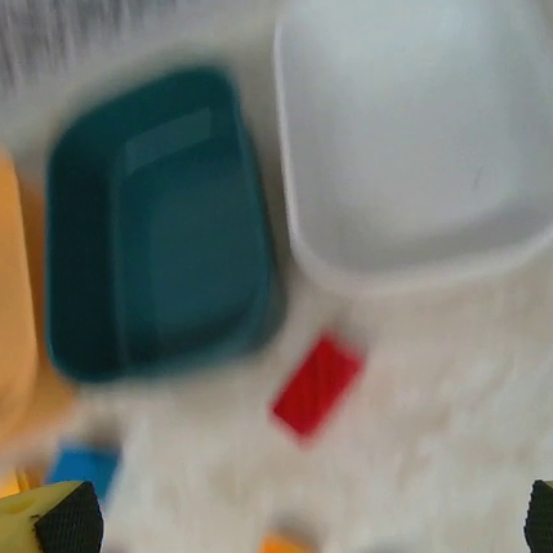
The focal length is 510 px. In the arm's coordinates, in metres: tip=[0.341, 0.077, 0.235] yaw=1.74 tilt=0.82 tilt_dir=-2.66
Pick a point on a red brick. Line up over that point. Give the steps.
Red brick: at (317, 384)
Going straight down, the gripper lands at: (433, 489)
Offset right in the picture ≈ -0.065 m
Offset up in the picture ≈ 0.063 m
Picture right, in the arm's axes = (cos(yaw), sin(yaw)) = (cos(1.74), sin(1.74)) = (-0.168, 0.986)
Picture up, in the arm's axes = (-sin(yaw), cos(yaw)) = (-0.986, -0.168)
Move = offset right × picture right + offset up × picture up = -0.065 × (-0.168, 0.986) + 0.063 × (-0.986, -0.168) = (-0.051, -0.075) m
Target = tip + move = (0.341, 0.077) + (-0.051, -0.075) = (0.290, 0.002) m
Length of the move = √((-0.051)² + (-0.075)²) = 0.091 m
Lined up already (within 0.02 m)? 0.091 ≥ 0.02, so no
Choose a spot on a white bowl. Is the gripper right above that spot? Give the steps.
White bowl: at (415, 142)
Going straight down, the gripper lands at: (433, 489)
Offset right in the picture ≈ 0.005 m (measured parallel to the ground, though from here the point appears left of the landing spot)
Offset up in the picture ≈ 0.241 m
Picture right, in the arm's axes = (cos(yaw), sin(yaw)) = (cos(1.74), sin(1.74)) = (-0.168, 0.986)
Picture up, in the arm's axes = (-sin(yaw), cos(yaw)) = (-0.986, -0.168)
Move = offset right × picture right + offset up × picture up = 0.005 × (-0.168, 0.986) + 0.241 × (-0.986, -0.168) = (-0.238, -0.036) m
Target = tip + move = (0.341, 0.077) + (-0.238, -0.036) = (0.103, 0.041) m
Length of the move = √((-0.238)² + (-0.036)²) = 0.241 m
Lined up (within 0.02 m)? 0.241 ≥ 0.02, so no
